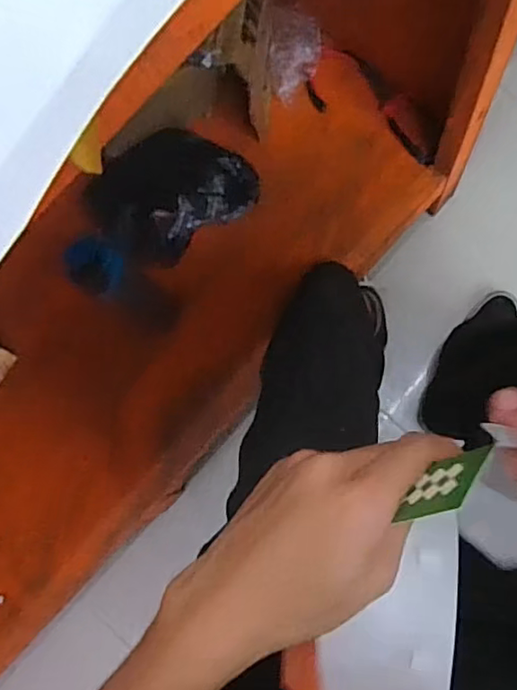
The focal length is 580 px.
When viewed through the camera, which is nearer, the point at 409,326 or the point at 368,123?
the point at 368,123

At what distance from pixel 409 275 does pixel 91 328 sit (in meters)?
0.638

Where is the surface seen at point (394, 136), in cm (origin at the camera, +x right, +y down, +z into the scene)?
(22.0, -32.9, 94.0)

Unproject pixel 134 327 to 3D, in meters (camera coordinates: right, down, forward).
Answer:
(-0.186, -0.023, 0.930)

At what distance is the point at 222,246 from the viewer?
3.127 feet

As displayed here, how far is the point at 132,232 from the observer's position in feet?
3.046

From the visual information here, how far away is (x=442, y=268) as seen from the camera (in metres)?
1.200

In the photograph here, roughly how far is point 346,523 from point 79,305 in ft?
2.672

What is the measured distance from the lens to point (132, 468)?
0.903 meters

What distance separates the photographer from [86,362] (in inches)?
37.33

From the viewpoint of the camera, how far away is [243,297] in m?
0.933

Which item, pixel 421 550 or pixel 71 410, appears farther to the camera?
pixel 71 410

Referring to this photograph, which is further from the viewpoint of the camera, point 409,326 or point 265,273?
point 409,326

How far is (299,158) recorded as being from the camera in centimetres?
97.8

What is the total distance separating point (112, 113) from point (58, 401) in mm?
764

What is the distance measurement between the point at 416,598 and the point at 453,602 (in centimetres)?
2.4

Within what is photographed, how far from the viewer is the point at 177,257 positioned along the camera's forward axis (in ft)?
3.124

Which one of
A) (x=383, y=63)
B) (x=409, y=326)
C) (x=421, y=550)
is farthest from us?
(x=409, y=326)

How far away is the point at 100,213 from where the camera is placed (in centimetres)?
92.0

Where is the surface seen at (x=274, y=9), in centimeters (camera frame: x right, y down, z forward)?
(3.0, -50.0, 92.6)

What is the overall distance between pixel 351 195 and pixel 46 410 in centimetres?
58.8

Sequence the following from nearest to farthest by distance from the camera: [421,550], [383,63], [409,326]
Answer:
[421,550], [383,63], [409,326]

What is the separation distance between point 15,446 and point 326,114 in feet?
2.400
